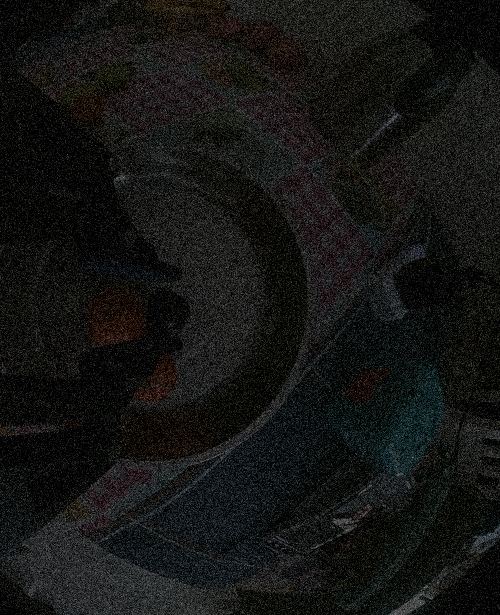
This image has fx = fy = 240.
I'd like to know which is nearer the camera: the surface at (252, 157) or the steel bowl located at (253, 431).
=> steel bowl located at (253, 431)
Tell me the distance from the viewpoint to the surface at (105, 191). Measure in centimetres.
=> 6.9
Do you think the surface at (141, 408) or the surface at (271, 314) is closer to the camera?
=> surface at (141, 408)
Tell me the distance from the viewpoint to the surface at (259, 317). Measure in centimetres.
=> 18.0
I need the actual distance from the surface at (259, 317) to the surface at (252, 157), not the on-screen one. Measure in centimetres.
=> 15.9
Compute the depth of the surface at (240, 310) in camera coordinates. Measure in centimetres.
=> 17.9
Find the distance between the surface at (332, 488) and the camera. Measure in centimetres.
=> 18.1
